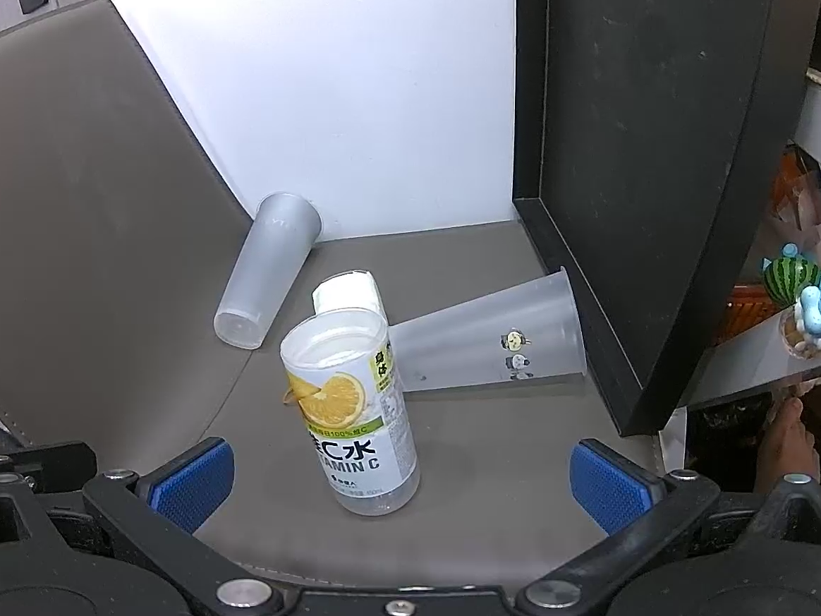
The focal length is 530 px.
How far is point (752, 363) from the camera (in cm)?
29.1
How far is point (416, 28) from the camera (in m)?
0.501
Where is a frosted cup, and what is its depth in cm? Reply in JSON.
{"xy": [285, 230], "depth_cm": 58.2}
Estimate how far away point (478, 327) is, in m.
0.397
